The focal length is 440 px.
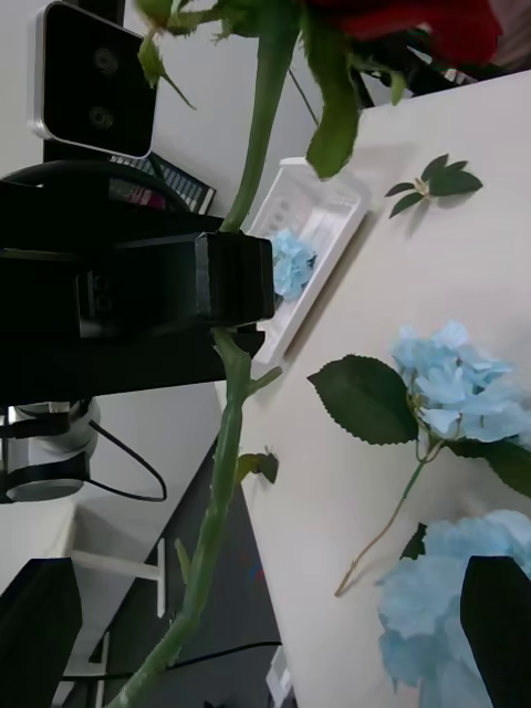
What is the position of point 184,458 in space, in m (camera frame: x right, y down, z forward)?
(-0.531, 0.723, 3.052)

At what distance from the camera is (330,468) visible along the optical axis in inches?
22.52

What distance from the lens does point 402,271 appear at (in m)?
0.598

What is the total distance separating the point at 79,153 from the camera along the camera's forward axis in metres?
0.170

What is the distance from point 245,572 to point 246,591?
0.093 m

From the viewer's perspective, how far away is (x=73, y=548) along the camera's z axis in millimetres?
3072

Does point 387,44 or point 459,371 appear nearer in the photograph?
point 459,371

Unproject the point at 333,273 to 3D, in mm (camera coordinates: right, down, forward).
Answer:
(131, -146, 774)

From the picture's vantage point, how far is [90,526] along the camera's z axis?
305.4cm

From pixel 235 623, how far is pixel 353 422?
7.006 ft

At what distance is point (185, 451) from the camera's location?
3030 millimetres

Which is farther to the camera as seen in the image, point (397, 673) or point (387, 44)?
point (387, 44)

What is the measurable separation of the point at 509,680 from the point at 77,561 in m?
3.391

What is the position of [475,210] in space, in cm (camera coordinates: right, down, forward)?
(25.6, -17.2, 51.4)

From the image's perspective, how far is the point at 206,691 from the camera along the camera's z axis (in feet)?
6.629

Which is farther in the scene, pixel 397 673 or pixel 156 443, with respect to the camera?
pixel 156 443

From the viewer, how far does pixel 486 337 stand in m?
0.429

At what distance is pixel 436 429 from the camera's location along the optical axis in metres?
0.326

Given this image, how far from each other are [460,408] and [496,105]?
1.500 ft

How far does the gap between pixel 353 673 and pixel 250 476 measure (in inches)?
14.79

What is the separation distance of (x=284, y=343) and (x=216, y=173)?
1829 mm

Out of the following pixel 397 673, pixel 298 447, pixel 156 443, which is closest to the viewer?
pixel 397 673

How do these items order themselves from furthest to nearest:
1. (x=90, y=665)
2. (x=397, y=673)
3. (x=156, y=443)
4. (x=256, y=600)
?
(x=90, y=665) → (x=156, y=443) → (x=256, y=600) → (x=397, y=673)
